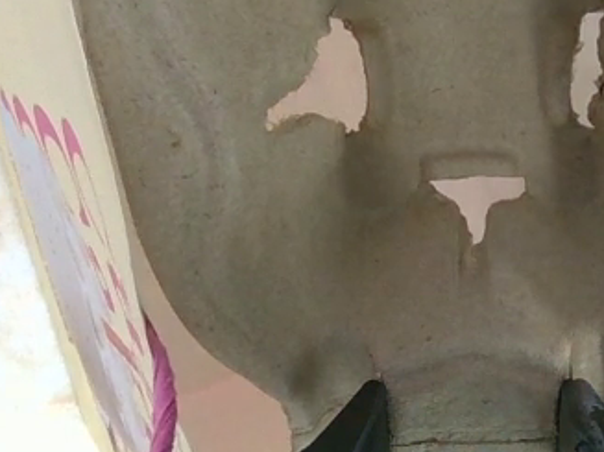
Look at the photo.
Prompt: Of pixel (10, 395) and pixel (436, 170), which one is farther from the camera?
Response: pixel (10, 395)

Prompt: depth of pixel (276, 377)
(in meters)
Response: 0.137 meters

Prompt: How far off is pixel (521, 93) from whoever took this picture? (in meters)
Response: 0.143 meters

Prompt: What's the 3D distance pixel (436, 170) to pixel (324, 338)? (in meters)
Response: 0.038 meters

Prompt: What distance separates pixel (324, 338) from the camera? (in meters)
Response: 0.141 meters

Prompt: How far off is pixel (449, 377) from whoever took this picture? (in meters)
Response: 0.137 meters

